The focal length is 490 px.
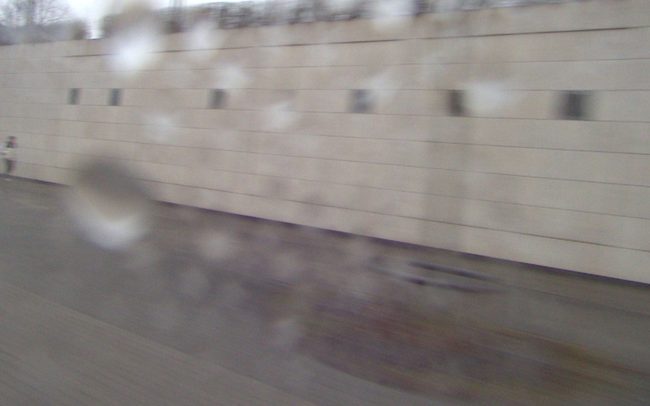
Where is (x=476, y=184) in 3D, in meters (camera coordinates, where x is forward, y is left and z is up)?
(11.53, -3.41, 0.42)

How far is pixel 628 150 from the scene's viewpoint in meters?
10.2

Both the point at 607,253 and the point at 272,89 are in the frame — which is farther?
the point at 272,89

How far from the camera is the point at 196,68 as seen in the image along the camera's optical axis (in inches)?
609

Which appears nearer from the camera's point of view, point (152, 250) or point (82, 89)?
point (152, 250)

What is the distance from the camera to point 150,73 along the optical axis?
16.4 meters

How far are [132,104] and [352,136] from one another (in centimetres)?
848

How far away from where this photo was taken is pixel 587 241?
34.6ft

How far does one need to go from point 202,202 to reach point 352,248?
6.29 meters

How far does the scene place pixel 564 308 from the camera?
7257 millimetres

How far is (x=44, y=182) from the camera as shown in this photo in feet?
62.3

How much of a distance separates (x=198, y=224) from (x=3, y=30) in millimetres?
17097

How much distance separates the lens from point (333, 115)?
1322 cm

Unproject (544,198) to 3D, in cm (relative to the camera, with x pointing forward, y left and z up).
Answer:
(1089, -463, 10)

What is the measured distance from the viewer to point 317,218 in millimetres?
13343

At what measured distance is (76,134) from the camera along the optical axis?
18142mm

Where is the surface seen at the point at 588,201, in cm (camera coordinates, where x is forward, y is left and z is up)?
(1054, -534, 3)

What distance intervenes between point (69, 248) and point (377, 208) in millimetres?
7471

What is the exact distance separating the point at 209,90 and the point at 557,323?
471 inches

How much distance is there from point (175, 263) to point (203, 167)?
855cm

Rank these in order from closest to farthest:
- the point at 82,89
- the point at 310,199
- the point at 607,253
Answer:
the point at 607,253, the point at 310,199, the point at 82,89

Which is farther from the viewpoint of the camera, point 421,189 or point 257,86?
point 257,86

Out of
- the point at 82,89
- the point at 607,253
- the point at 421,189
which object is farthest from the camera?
the point at 82,89
